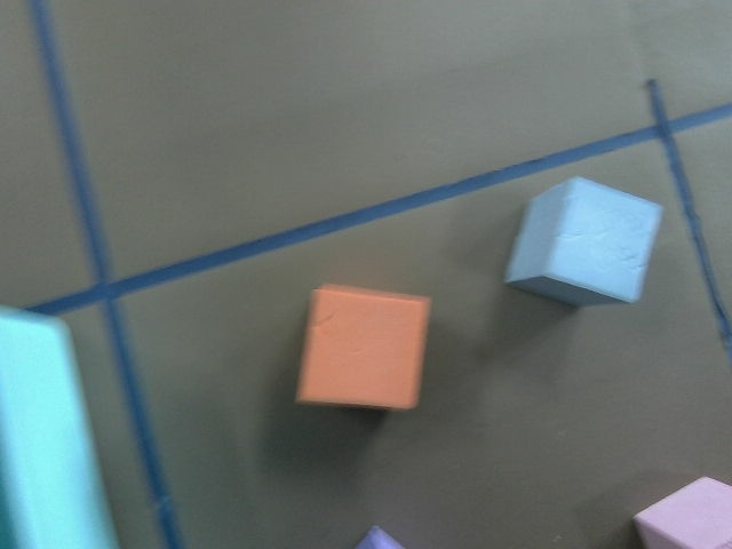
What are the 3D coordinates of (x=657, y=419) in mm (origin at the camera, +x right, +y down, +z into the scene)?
(204, 100, 374)

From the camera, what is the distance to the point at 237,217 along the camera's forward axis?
348 millimetres

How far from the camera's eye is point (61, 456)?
27.7 cm

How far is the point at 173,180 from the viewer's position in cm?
34.4

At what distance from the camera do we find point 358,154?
0.36 m

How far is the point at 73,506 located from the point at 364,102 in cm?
29.6

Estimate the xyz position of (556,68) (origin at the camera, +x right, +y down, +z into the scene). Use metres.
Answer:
(0.137, -0.151, 0.384)

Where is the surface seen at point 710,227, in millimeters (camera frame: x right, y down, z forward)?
(253, -37, 390)

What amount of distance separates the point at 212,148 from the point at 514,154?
207 millimetres

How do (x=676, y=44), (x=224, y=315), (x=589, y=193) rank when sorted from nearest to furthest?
(x=589, y=193) → (x=224, y=315) → (x=676, y=44)

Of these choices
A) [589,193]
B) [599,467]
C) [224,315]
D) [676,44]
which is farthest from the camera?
[676,44]

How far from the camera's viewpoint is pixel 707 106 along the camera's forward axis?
39.7 cm

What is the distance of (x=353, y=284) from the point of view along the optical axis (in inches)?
13.93

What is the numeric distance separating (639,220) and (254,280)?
0.793 feet

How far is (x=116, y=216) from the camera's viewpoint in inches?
13.31

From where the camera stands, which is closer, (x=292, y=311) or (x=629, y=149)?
(x=292, y=311)

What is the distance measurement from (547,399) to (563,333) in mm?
47

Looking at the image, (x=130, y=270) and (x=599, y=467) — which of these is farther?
(x=599, y=467)

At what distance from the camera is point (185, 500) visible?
1.083 ft

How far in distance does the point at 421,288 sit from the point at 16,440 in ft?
0.78

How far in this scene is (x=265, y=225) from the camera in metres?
0.35

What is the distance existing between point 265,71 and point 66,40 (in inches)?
5.04

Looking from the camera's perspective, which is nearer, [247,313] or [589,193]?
[589,193]
